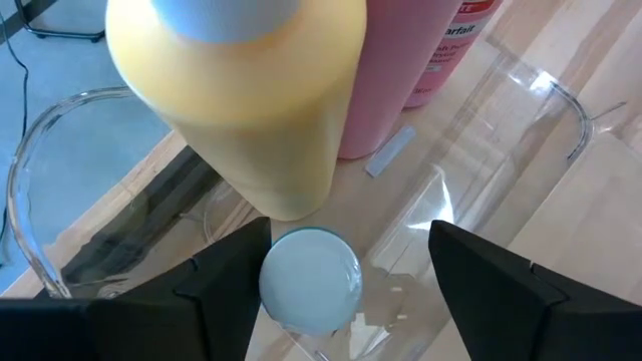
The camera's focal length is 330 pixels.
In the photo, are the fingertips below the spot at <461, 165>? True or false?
True
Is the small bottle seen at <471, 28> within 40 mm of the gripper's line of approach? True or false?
False
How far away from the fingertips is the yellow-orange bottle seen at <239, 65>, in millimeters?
74 mm
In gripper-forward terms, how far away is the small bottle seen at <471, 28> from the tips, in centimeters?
4.6 cm
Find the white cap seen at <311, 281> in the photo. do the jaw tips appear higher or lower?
Higher
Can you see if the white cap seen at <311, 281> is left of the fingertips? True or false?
True
